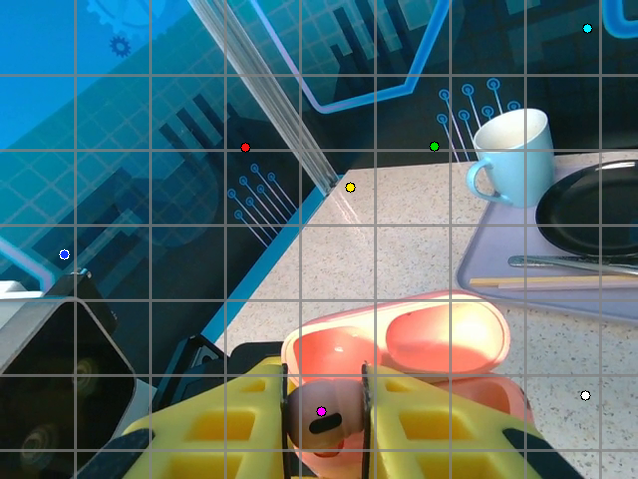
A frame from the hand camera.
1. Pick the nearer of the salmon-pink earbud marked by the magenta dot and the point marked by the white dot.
salmon-pink earbud marked by the magenta dot
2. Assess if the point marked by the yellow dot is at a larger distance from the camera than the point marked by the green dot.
Yes.
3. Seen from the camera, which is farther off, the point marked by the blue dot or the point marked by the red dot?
point marked by the red dot
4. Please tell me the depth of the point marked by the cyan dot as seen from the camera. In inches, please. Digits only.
16.8
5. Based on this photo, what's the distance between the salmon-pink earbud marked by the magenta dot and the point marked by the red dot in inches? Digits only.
29.3
